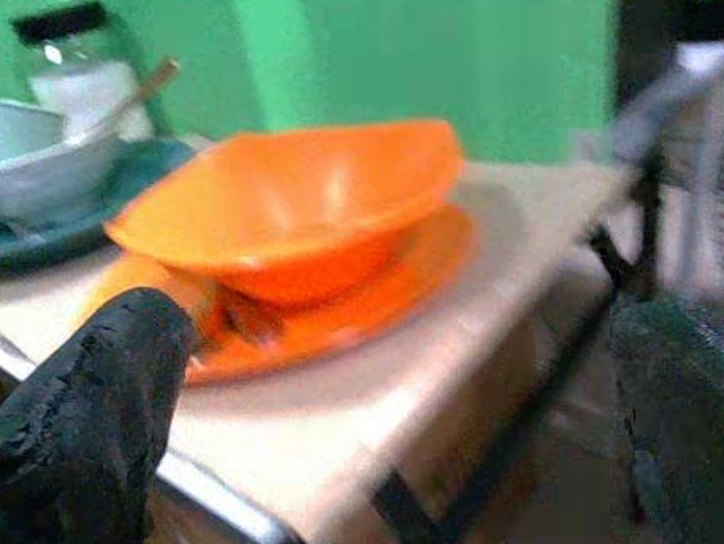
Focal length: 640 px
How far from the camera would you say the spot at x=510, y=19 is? Roughly 414 millimetres
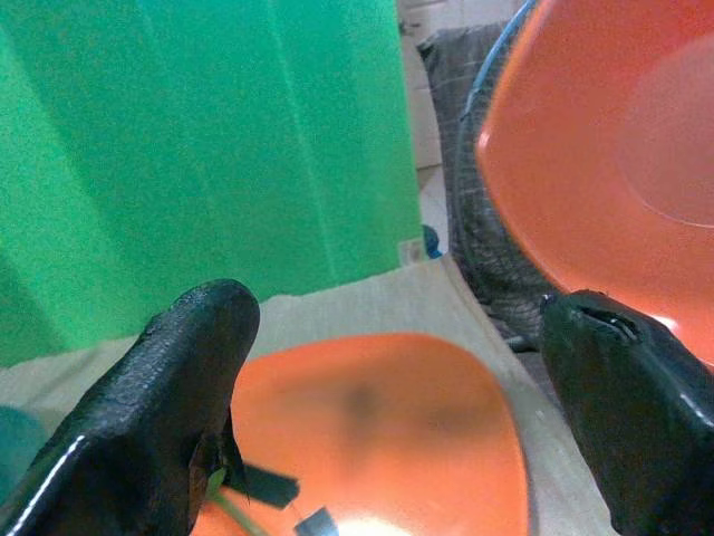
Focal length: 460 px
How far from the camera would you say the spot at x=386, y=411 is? Roughly 260 millimetres
